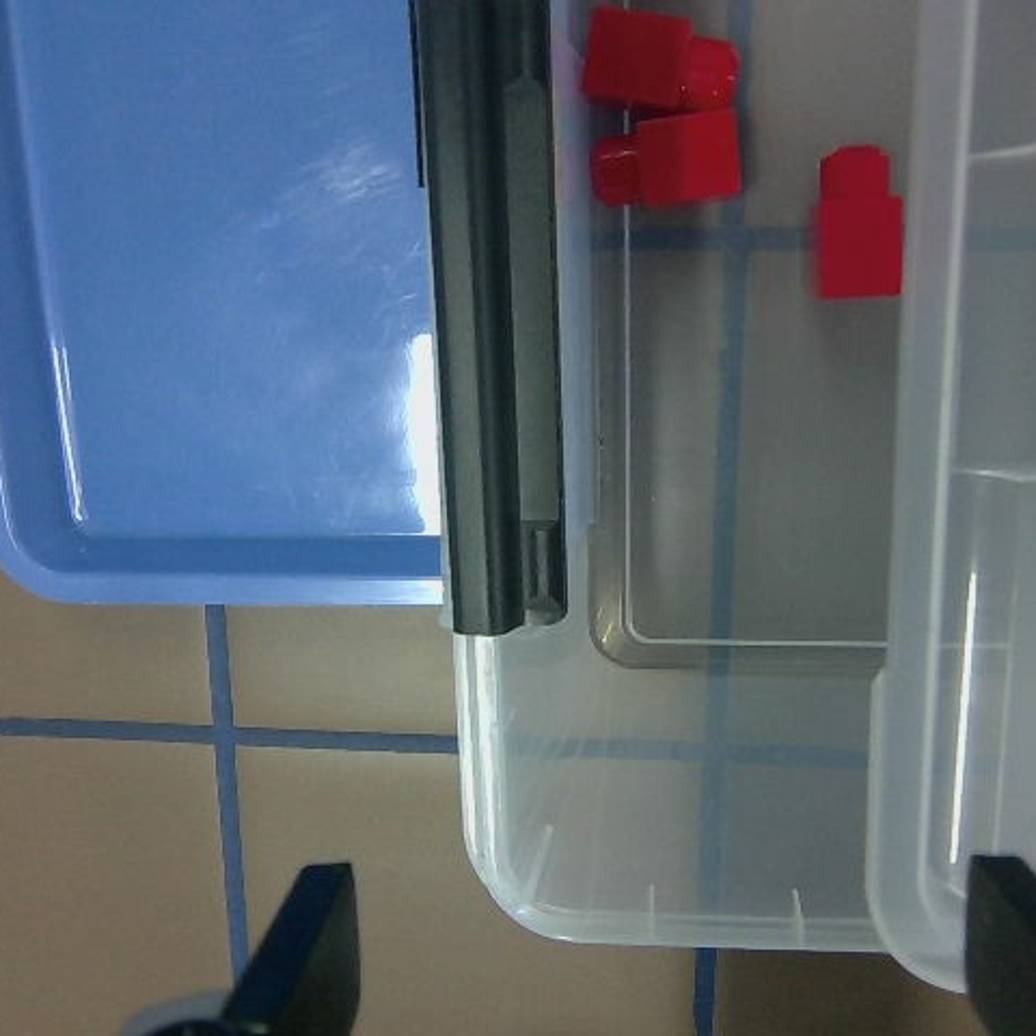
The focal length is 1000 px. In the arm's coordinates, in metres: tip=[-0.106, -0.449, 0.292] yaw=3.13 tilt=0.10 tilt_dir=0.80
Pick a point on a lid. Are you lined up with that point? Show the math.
Lid: pixel (186, 214)
Spot straight below the gripper: (653, 528)
Gap right in the picture ≈ -0.203 m
Gap up in the picture ≈ 0.142 m
Picture right, in the arm's axes = (cos(yaw), sin(yaw)) = (cos(3.13), sin(3.13)) = (-1.000, 0.012)
Picture up, in the arm's axes = (-sin(yaw), cos(yaw)) = (-0.012, -1.000)
Move = gap right * picture right + gap up * picture up = -0.203 * (-1.000, 0.012) + 0.142 * (-0.012, -1.000) = (0.201, -0.144) m
Goal = tip + move = (-0.106, -0.449) + (0.201, -0.144) = (0.095, -0.593) m
Distance to move = sqrt(0.201^2 + (-0.144)^2) = 0.247 m
Lined up (within 0.02 m)? 0.247 >= 0.02, so no
